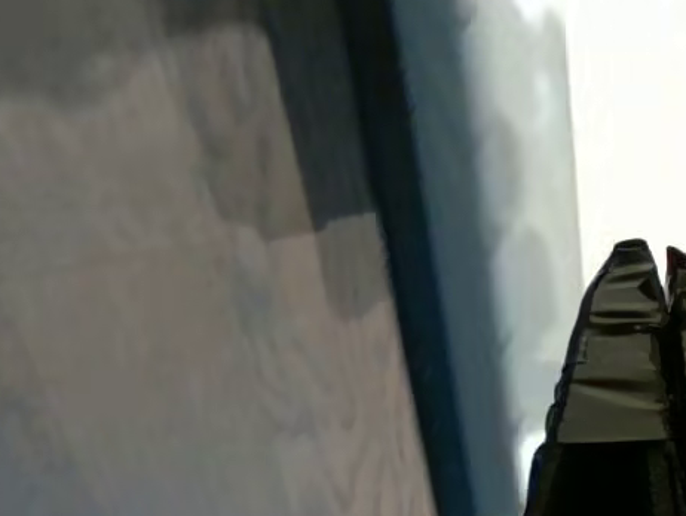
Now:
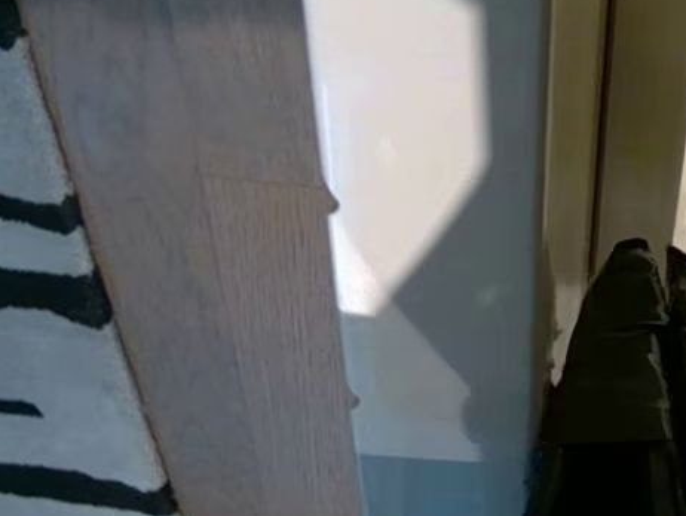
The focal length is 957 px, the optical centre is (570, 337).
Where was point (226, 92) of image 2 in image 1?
[1, 190]
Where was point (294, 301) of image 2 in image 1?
[123, 379]
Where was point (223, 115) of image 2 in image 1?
[3, 213]
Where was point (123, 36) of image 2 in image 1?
out of view
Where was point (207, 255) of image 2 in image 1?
[16, 361]
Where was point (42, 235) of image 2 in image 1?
out of view
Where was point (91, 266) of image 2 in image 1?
out of view
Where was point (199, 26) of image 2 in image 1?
out of view
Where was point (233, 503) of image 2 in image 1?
out of view
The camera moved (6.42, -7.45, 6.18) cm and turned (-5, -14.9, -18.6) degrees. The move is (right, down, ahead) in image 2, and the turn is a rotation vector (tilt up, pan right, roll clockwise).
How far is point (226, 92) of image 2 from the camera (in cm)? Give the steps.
Match in image 1: (1, 190)
Lens distortion: small
Corrected for the turn = (1, 190) rotated by (5, 14.9, 18.6) degrees = (366, 0)
Shift in x = 366 - 226 = 140 px
Pixels from centre = 366 - 570 = -204 px
Depth = (focal length * move right - pixels from centre * move ahead) / shift = (957 * 6.42 - (-204) * 6.18) / 140 = (6143.94 - (-1260.72)) / 140 = 7404.66 / 140 = 52.9 cm
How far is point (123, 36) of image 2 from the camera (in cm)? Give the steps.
Match in image 1: out of view, so can't triangulate
Depth by eye ~ 52.5 cm
